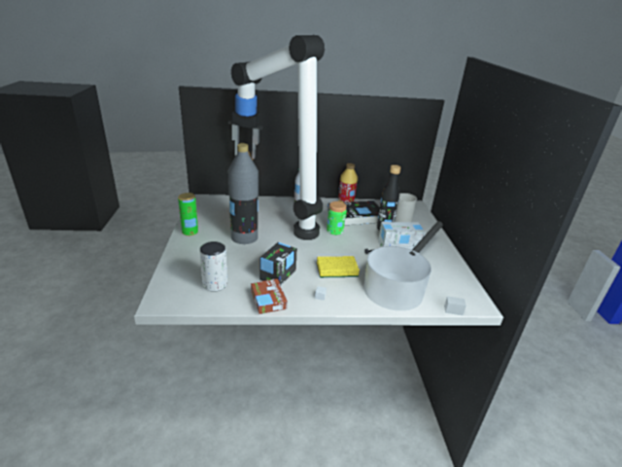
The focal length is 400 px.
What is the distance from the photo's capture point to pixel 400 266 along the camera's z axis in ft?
3.857

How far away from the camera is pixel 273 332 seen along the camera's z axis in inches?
76.48

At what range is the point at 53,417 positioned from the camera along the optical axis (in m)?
1.494

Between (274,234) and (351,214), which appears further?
(351,214)

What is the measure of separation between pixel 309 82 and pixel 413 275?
619 millimetres

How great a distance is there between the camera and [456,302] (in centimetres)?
105.0

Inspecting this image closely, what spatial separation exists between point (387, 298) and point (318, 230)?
38.1 centimetres

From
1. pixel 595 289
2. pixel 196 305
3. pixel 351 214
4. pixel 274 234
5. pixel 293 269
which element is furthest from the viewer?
pixel 595 289

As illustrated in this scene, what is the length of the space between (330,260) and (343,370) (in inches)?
30.76

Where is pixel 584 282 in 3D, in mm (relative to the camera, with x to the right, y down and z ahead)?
(1465, 263, 2161)

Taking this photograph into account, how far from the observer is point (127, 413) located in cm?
153.0

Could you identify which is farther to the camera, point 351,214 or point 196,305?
point 351,214

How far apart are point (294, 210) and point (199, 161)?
0.486 meters

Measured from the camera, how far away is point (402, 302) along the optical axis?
1.041m

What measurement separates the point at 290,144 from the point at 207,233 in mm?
472

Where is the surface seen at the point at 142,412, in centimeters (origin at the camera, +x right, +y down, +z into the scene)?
(-64.2, 67.9, 153.7)

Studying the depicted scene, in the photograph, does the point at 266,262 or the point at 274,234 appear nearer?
the point at 266,262

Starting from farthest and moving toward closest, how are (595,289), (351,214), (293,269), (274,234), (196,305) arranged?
(595,289) > (351,214) > (274,234) > (293,269) > (196,305)

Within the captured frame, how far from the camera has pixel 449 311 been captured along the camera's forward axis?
1.057 m

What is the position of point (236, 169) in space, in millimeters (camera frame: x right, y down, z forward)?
(-216, -185, 1170)

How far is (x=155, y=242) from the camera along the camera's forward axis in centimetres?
255.2

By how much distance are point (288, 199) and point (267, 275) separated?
1.770ft

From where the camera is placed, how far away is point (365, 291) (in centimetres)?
110.5
